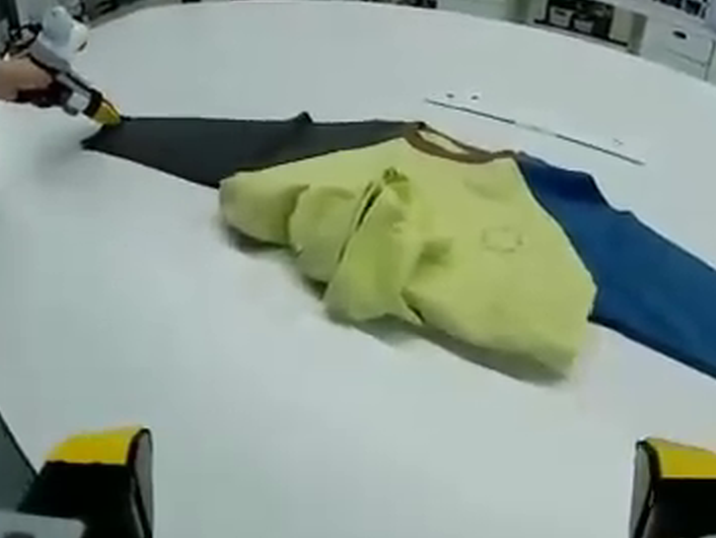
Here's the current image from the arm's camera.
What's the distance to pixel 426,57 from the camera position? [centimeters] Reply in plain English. From the viewpoint of this photo, pixel 426,57 is 65.8 cm away.
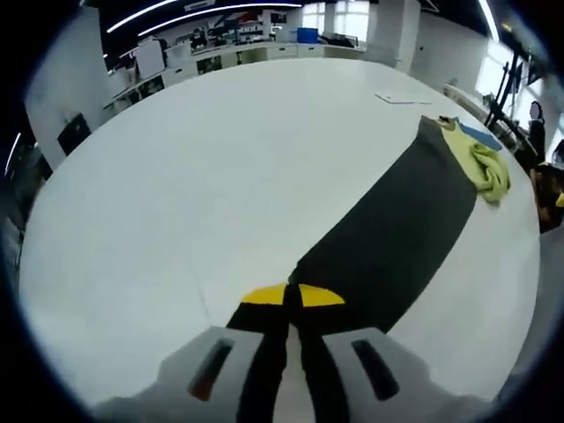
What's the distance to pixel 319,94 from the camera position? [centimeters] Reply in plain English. From the viewpoint of this photo, pixel 319,94 is 33.5 cm away.
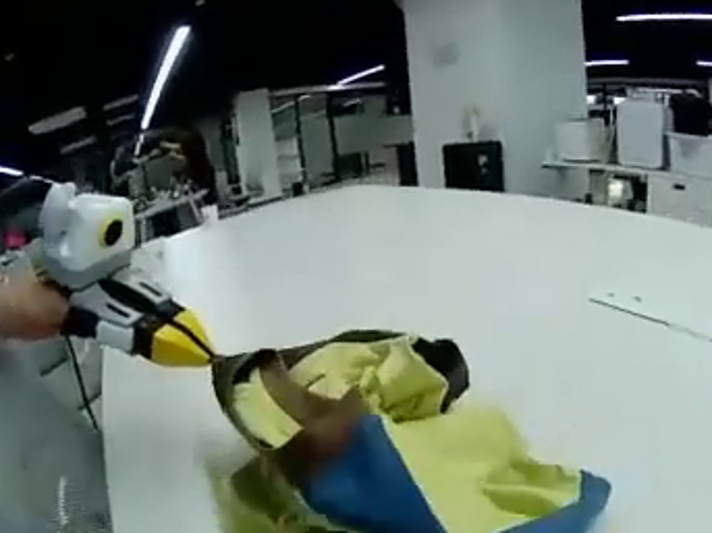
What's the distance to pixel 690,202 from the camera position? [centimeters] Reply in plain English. From the viewpoint of this photo, pixel 690,202 is 173.9 cm away.
